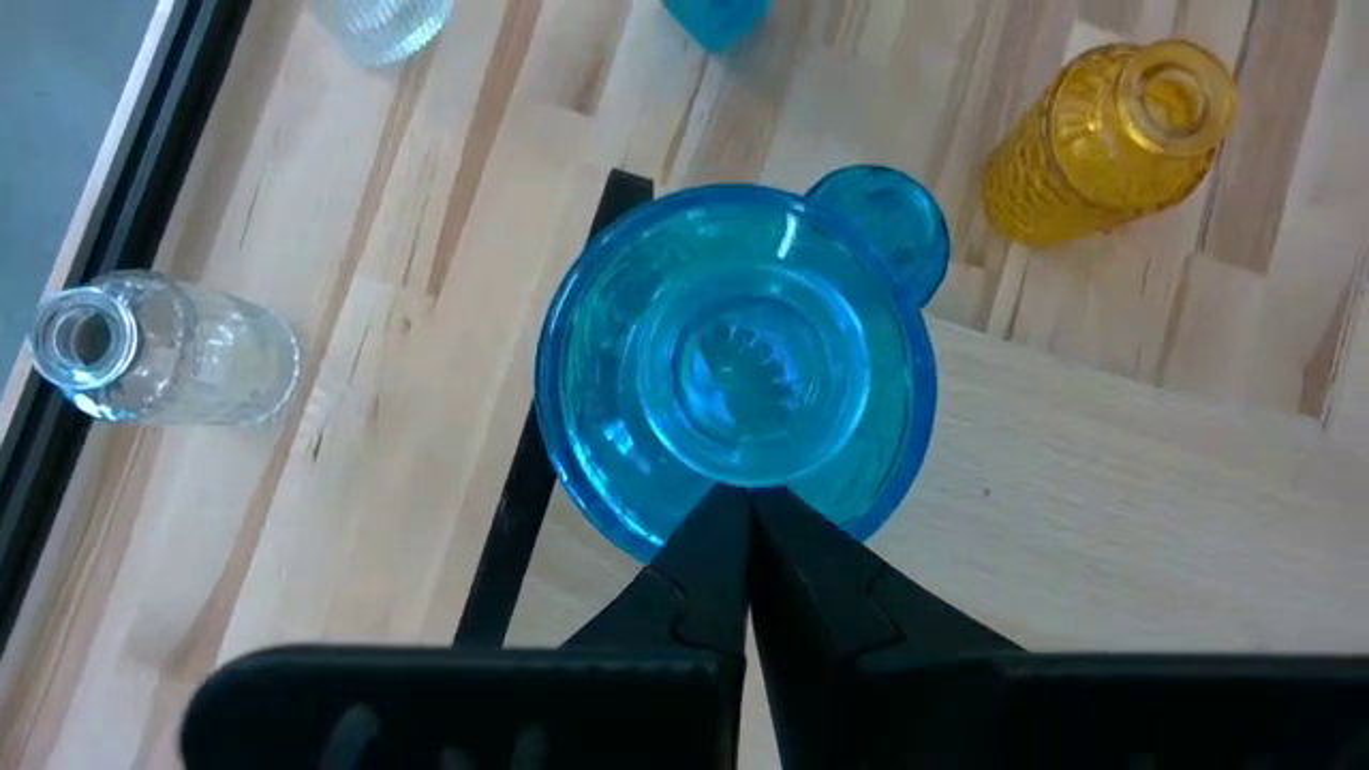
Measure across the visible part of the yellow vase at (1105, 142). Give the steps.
Actual size ≈ 6.7 cm
Opposite edges: (1046, 92), (1175, 202)
Size in the image = √((1175 - 1046)² + (202 - 92)²) = 170 px
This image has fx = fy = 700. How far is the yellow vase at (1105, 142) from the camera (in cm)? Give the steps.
Distance from the camera = focal length · actual size / size in the image = 700 · 6.7 / 170 = 27.6 cm
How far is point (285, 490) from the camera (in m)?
0.334
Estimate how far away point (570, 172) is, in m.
0.350
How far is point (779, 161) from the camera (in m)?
0.353
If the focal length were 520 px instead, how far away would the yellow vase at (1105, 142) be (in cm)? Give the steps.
Distance from the camera = focal length · actual size / size in the image = 520 · 6.7 / 170 = 20.5 cm
